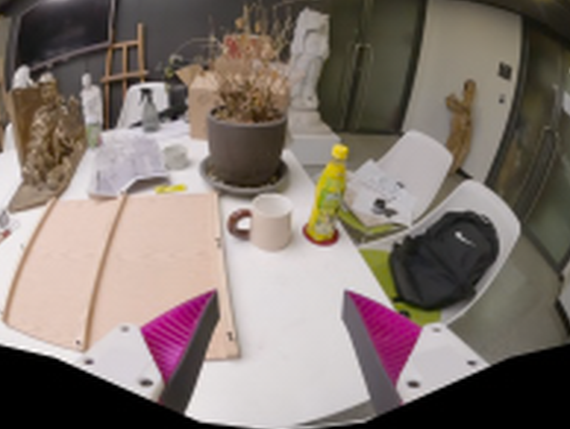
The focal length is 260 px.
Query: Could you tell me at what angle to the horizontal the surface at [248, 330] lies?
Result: 0 deg
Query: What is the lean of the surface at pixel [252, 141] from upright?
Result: 1 deg
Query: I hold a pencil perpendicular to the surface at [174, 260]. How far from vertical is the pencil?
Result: 1 deg
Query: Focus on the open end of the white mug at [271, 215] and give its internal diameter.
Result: 0.08 meters
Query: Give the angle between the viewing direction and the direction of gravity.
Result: 51 deg
